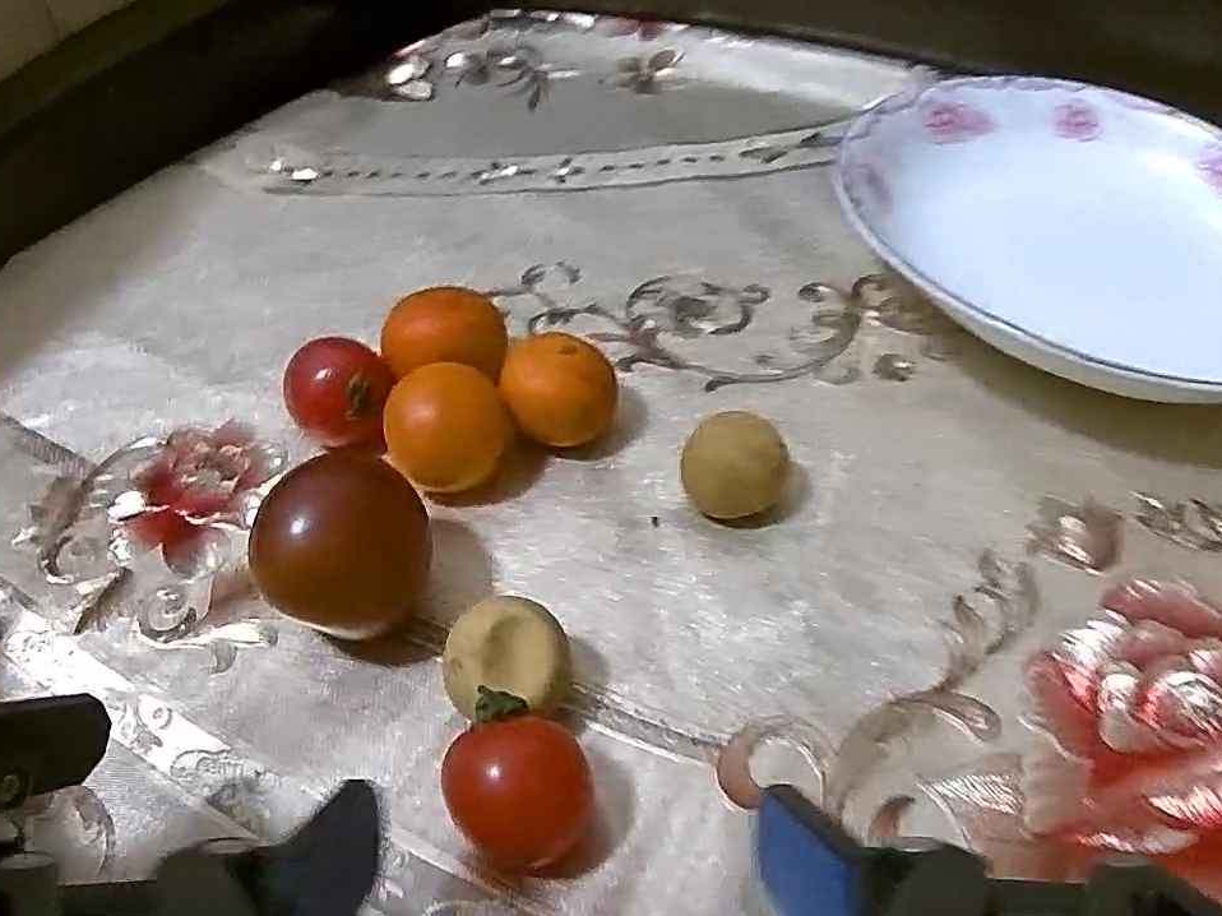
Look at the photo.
does moving the small red tomato at pixel x=515, y=791 to the white flowered plate at pixel x=1106, y=236 mean bringing it closer to the camera or farther from the camera?
[A] closer
[B] farther
B
is the white flowered plate at pixel x=1106, y=236 left or right of the beige embroidered cloth at pixel x=896, y=491 in this picture?
[A] left
[B] right
B
Using the white flowered plate at pixel x=1106, y=236 as the anchor, say whether the large dark tomato at pixel x=341, y=542 is right or left of it in the image.
[A] left
[B] right
A
From what you can see, is the small red tomato at pixel x=515, y=791 too wide to fit between fingers opened to 1.5 cm?
[A] Yes
[B] No
A
Imagine the robot picked up the white flowered plate at pixel x=1106, y=236 and placed it at the tan round fruit at pixel x=509, y=653. Would it have moved the object closer to the camera or farther from the camera?
[A] farther
[B] closer
B
